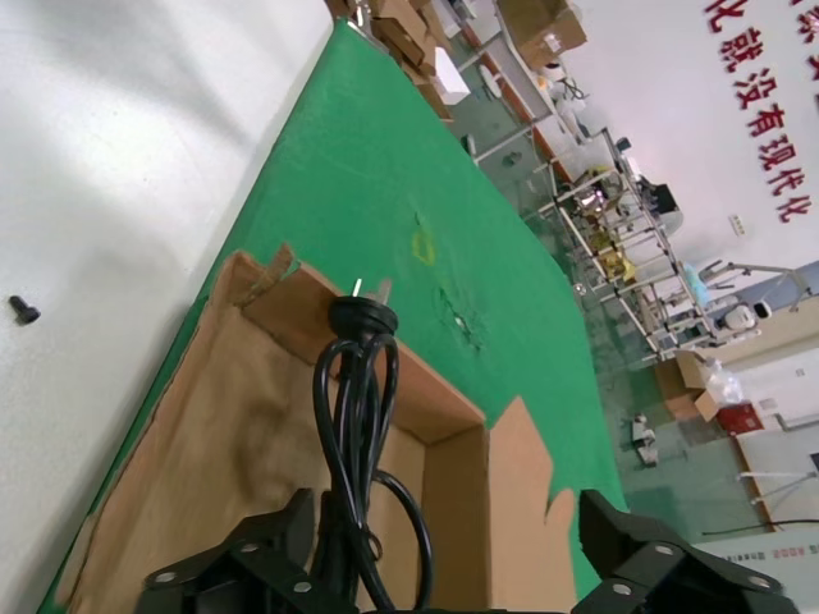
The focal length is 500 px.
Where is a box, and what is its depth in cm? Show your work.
Location: (681, 380)
Edges: (672, 359), (696, 415)
Size in the image = √((696 − 672)² + (415 − 359)²) = 61 px
Actual size ≈ 58.8 cm
Distance from the camera = focal length × actual size / size in the image = 500 × 58.8 / 61 = 482.0 cm
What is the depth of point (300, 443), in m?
0.28
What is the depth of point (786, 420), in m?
5.92
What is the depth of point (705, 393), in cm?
472.8
